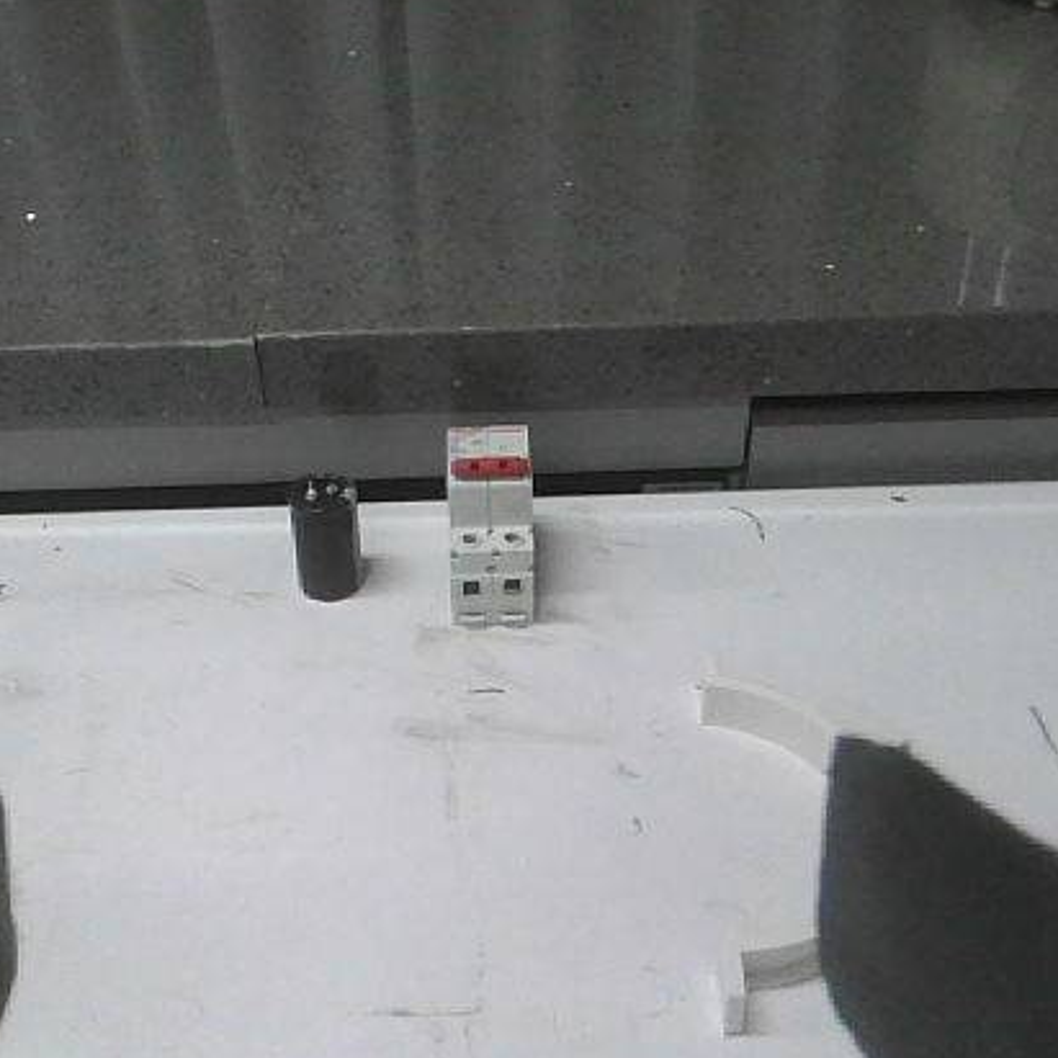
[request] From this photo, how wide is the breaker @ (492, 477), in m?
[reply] 0.033 m.
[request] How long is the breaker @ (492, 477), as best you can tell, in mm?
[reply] 82 mm.
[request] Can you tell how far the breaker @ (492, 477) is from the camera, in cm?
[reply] 51.5 cm.
